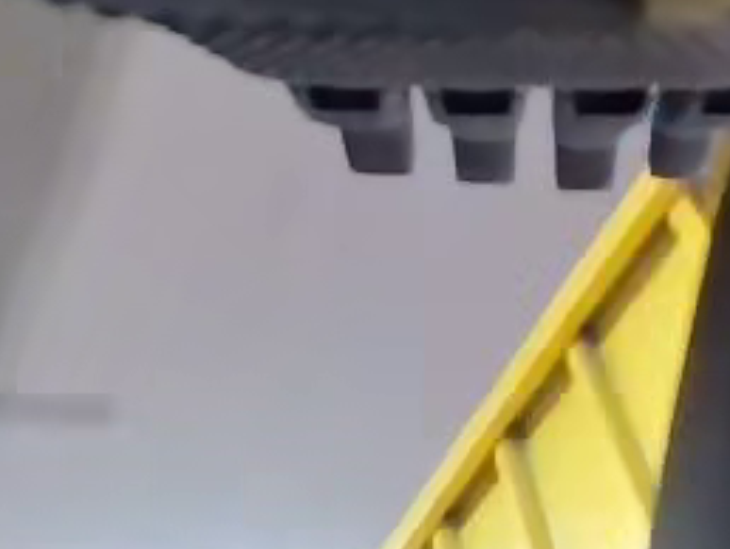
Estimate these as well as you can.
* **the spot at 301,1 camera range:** 6 cm
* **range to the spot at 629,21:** 5 cm
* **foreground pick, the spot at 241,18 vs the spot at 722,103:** The spot at 241,18
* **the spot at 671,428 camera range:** 6 cm
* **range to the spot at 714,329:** 6 cm
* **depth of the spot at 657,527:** 7 cm
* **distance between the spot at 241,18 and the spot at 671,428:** 4 cm
